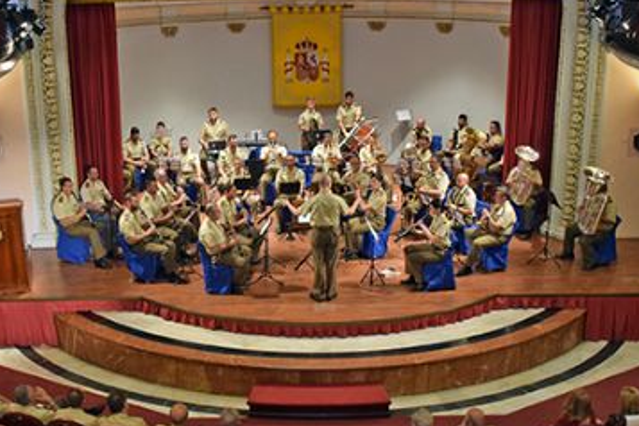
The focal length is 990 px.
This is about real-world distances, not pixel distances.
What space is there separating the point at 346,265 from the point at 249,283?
150 centimetres

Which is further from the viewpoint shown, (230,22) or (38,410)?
(230,22)

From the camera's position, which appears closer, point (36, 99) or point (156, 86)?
point (36, 99)

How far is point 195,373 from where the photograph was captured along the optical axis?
398 inches

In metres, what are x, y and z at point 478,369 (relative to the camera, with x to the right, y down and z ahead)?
(1.65, 1.63, 10.31)

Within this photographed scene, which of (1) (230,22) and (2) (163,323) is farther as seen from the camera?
(1) (230,22)

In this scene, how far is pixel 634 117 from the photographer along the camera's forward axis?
1354 centimetres

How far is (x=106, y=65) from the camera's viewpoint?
13821 millimetres

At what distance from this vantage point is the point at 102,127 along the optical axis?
550 inches

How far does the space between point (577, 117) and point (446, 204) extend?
8.23ft

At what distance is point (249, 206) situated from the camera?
12.2 m

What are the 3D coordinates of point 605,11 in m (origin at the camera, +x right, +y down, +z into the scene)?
(3.58, -2.52, 12.74)

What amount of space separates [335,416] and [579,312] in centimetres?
340

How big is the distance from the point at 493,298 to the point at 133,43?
29.0 ft

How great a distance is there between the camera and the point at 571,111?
13.7 metres

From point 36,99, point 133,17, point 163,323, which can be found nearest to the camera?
point 163,323

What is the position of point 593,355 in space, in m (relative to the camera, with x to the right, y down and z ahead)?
(3.04, 1.59, 11.15)

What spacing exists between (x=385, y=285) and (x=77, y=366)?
146 inches

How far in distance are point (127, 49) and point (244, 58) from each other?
6.96ft

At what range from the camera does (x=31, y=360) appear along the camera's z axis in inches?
434

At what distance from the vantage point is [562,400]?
1000cm

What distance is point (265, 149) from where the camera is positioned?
1440 cm

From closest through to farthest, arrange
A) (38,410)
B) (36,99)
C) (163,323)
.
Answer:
(38,410), (163,323), (36,99)
